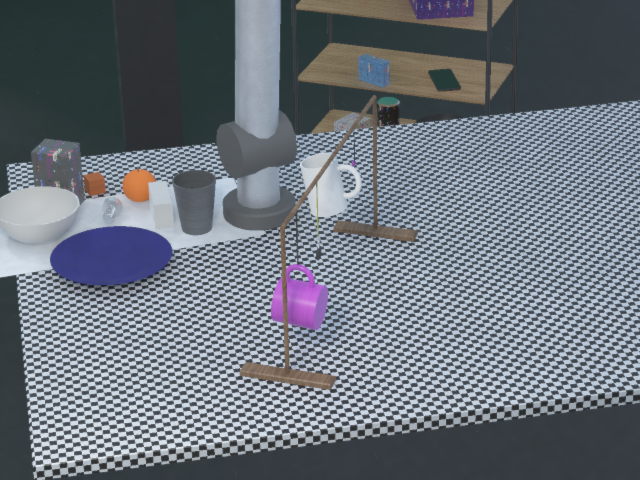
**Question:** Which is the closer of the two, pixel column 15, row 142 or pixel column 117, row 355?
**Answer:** Pixel column 117, row 355

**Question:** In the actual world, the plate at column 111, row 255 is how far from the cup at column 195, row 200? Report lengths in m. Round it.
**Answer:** 0.2 metres

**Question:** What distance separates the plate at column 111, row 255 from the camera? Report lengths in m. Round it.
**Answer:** 3.4 metres

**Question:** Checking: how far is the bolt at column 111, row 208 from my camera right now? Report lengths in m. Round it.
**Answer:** 3.5 metres

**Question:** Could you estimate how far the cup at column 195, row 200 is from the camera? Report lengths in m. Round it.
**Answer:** 3.4 metres

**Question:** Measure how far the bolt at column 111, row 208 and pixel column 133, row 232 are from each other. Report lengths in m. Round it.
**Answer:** 0.1 metres

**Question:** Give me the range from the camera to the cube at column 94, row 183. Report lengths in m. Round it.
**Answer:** 3.6 metres

